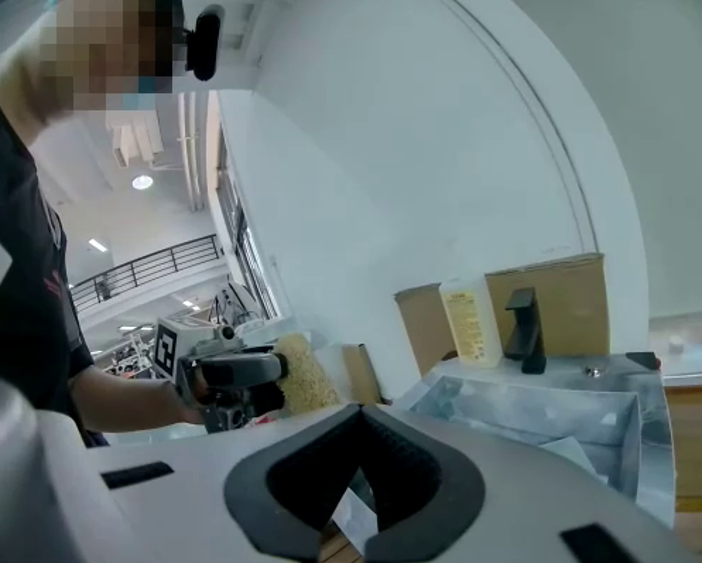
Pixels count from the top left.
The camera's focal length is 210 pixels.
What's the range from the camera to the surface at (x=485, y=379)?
385 millimeters.
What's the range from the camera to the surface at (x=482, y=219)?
462 millimeters.
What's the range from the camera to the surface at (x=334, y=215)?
955 millimeters.
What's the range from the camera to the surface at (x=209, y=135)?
3678 millimeters.
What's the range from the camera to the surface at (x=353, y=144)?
731 millimeters.
